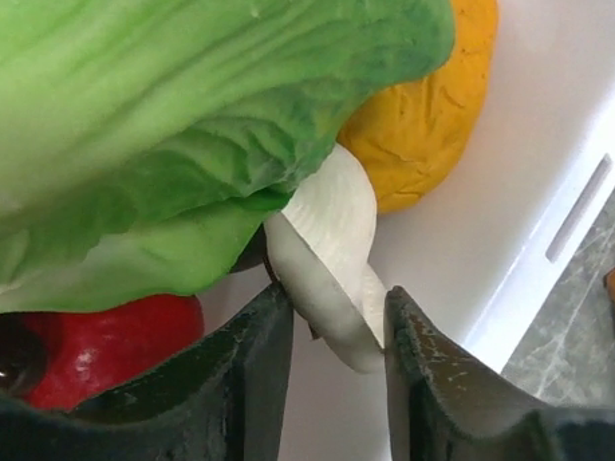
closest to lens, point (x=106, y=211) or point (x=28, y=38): point (x=28, y=38)
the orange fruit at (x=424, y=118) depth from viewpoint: 159 mm
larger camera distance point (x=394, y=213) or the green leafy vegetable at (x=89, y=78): point (x=394, y=213)
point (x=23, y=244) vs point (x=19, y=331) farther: point (x=19, y=331)
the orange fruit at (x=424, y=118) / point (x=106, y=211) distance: 95 mm
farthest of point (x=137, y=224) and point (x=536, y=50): point (x=536, y=50)
